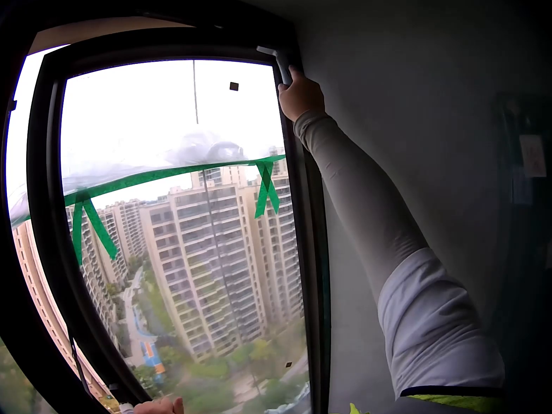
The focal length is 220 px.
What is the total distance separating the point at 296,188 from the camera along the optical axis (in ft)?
1.54

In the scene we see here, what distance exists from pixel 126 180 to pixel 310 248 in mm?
394

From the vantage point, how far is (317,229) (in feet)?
1.50

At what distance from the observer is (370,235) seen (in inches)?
8.95

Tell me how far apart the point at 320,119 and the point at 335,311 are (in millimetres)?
425

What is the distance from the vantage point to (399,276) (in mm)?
176

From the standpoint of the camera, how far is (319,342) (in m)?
0.50

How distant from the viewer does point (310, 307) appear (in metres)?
0.49

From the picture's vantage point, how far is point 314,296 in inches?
19.01

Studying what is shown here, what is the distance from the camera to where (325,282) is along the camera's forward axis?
0.47 metres

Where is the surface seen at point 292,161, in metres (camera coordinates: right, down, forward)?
(0.036, -0.097, 0.461)

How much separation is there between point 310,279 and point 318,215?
0.15m

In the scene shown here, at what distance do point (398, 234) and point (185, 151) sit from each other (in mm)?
368

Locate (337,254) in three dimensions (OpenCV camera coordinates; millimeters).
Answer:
(132, 101, 443)

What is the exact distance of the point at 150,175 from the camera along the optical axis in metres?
0.33

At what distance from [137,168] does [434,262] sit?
1.538ft

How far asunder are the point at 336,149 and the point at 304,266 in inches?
12.04

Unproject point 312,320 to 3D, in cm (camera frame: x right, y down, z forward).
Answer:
(9.4, 29.0, 49.8)
